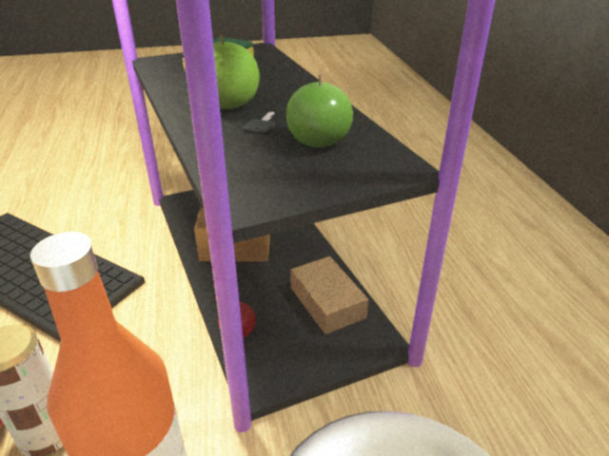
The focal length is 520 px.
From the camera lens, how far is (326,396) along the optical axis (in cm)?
55.6

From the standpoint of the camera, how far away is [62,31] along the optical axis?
1.511 meters

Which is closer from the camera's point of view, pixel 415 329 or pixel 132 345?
pixel 132 345

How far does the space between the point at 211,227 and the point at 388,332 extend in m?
0.317

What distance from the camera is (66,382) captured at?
0.307 m

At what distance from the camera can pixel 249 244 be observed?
70.4 cm

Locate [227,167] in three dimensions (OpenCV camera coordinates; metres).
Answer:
(-0.070, -0.055, 0.470)

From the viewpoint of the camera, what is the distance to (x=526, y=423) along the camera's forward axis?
529 millimetres

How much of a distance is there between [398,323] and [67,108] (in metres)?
0.952

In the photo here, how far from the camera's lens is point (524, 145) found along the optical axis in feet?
3.178

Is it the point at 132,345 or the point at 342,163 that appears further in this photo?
the point at 342,163

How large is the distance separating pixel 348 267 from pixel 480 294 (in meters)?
0.179

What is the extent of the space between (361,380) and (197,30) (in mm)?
415

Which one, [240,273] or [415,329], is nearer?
[415,329]

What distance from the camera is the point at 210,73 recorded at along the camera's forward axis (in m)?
0.311

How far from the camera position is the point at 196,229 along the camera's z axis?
27.14 inches

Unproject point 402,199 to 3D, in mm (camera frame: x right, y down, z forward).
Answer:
(84, -24, 446)
